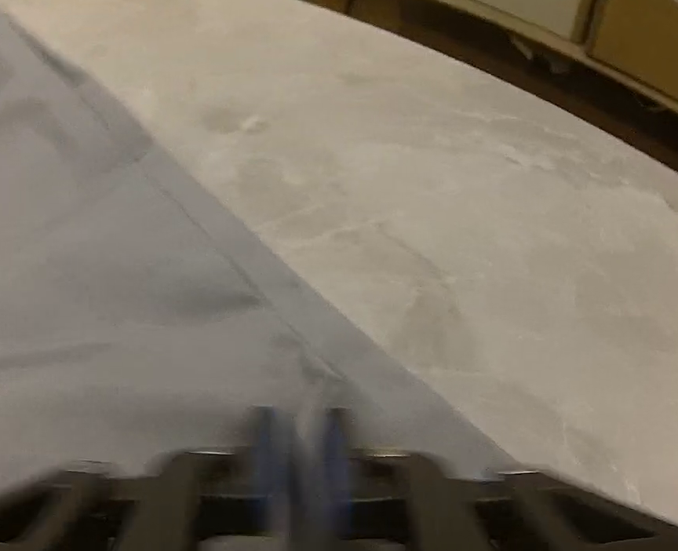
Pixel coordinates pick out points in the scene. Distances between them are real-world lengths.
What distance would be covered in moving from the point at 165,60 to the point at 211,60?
3.0 cm

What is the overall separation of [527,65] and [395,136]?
4.180 ft

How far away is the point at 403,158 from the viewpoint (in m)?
0.281

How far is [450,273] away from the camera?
23.2 cm

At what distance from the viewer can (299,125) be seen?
29.5 cm

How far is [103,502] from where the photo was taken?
75 mm

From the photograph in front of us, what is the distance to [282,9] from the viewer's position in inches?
16.12

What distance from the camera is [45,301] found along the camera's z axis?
0.194 metres

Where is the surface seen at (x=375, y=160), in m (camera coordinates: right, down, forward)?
(0.018, -0.055, 0.279)

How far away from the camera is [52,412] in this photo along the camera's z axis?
0.143m

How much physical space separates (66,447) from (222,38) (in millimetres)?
309

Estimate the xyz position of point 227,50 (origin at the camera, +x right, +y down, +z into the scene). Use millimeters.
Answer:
(-71, -146, 357)

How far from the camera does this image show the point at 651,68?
101.4 centimetres

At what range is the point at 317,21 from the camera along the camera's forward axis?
1.289ft

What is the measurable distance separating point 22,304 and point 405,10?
1.588 meters

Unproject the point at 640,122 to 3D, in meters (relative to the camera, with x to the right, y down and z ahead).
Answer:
(0.723, -0.369, 1.238)
